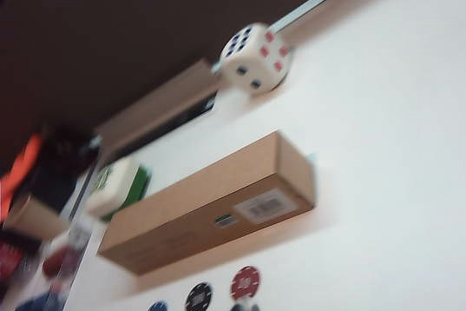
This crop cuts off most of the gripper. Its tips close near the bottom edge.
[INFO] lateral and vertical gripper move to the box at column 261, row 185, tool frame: left 17 millimetres; down 151 millimetres
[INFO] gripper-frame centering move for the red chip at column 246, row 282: left 33 millimetres; down 247 millimetres
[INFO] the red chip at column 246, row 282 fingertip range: 329 millimetres
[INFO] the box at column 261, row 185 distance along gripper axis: 253 millimetres
